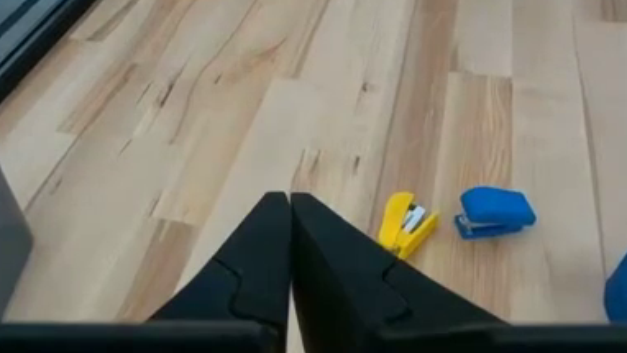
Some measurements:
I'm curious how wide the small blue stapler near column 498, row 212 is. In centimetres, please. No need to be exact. 3 cm
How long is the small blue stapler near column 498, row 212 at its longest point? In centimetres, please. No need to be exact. 4 cm
